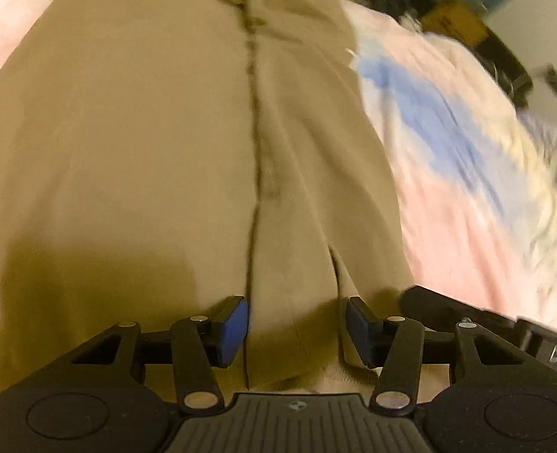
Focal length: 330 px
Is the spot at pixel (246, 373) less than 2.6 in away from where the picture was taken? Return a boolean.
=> false
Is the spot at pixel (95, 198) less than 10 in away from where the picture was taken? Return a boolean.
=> true
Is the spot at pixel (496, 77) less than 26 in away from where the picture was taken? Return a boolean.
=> false
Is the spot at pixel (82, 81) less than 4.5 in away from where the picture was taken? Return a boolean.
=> false
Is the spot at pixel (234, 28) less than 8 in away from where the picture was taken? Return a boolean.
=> false
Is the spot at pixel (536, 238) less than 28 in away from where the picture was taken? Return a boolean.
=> true
